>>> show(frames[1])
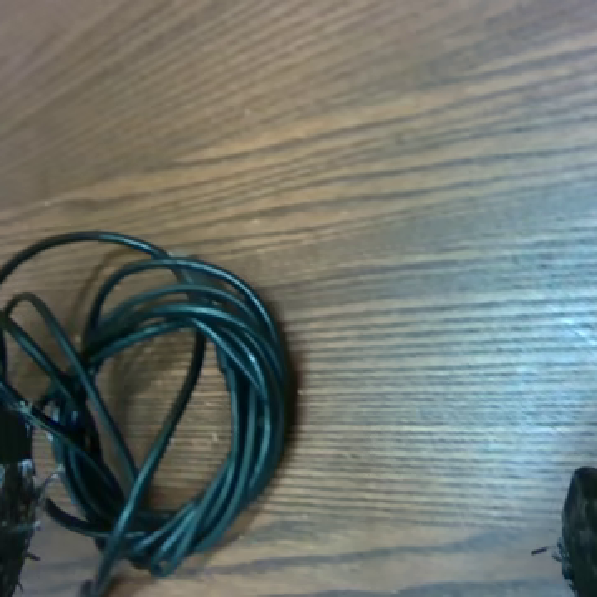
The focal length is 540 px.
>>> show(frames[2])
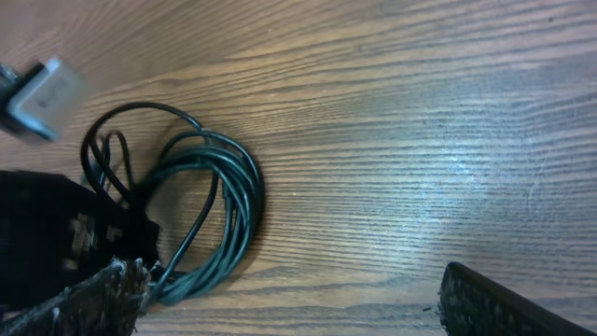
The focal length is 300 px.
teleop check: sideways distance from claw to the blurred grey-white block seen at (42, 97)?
Left by 13.3 centimeters
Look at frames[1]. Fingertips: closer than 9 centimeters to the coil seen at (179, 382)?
No
